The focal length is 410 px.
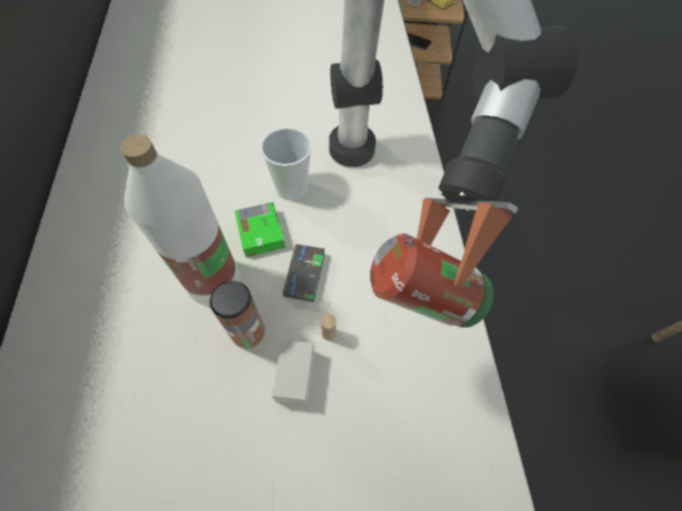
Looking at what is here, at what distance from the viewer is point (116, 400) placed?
58.7 cm

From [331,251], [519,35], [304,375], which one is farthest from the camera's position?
[331,251]

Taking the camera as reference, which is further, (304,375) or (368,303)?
(368,303)

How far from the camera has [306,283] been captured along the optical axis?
0.660 metres

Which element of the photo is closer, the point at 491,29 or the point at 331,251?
the point at 491,29

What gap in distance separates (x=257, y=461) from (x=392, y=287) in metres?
0.337

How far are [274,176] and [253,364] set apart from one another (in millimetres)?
310

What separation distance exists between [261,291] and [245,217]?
0.132 m

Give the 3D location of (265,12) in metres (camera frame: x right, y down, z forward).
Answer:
(-0.191, -0.620, 1.050)

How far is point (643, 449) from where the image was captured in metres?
1.249

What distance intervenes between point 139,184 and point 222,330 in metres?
0.284

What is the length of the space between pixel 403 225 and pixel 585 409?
3.348 feet

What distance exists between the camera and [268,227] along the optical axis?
0.700 metres

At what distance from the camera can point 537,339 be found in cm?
141.2

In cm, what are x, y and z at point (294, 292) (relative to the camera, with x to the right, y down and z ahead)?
(-7.3, 5.8, 65.2)

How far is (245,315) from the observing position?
526mm

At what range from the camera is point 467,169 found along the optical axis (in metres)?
0.406

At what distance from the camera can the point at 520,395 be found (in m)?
1.319

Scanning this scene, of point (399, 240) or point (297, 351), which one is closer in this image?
point (399, 240)

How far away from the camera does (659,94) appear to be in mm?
2037

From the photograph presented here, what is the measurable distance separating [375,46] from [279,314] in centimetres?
42.9

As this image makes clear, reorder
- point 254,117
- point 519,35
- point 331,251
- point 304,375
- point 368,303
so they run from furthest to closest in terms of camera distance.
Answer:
point 254,117 → point 331,251 → point 368,303 → point 304,375 → point 519,35

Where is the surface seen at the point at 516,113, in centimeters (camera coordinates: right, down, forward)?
(17.3, -14.1, 40.8)
